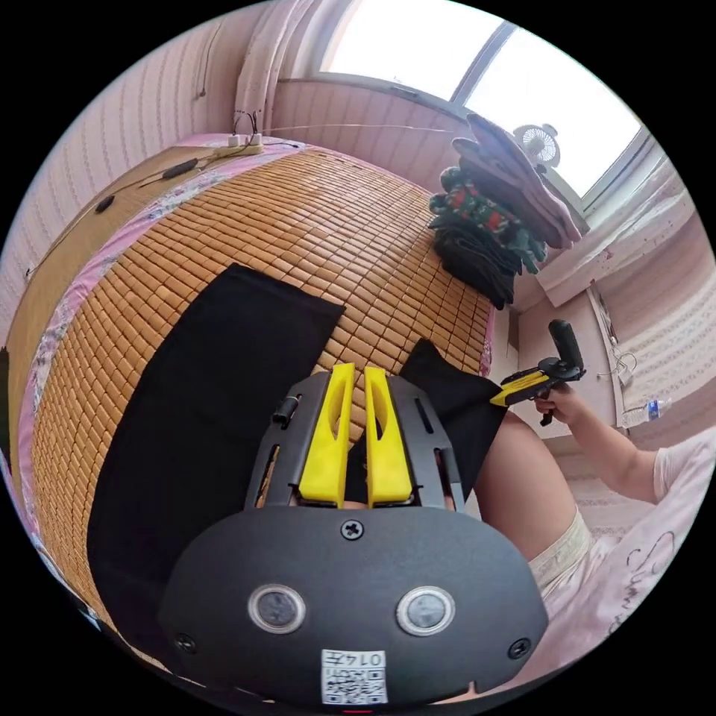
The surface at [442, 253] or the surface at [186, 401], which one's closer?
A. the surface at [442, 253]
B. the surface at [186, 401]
B
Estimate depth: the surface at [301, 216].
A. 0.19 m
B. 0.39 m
B
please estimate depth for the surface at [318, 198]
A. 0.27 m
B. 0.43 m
B
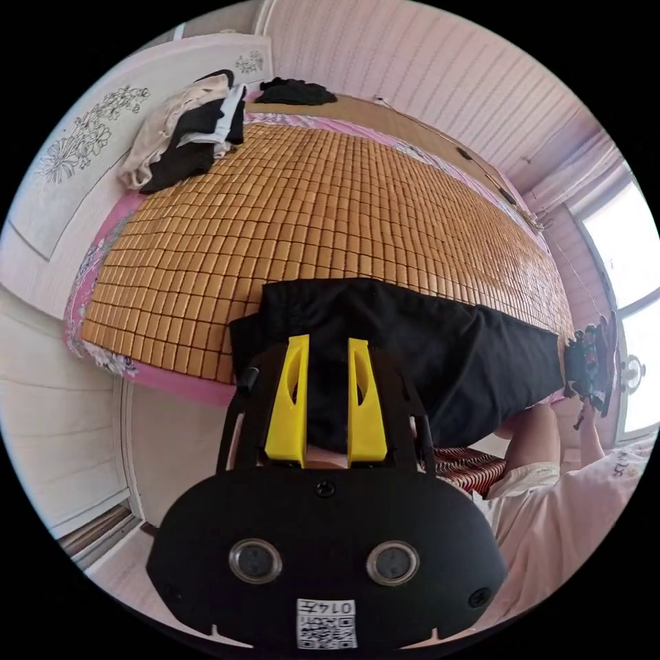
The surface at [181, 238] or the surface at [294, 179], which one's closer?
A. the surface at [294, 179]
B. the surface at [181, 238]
B
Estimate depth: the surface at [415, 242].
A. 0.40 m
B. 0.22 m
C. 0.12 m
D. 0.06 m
A
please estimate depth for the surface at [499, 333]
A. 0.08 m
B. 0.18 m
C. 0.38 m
C
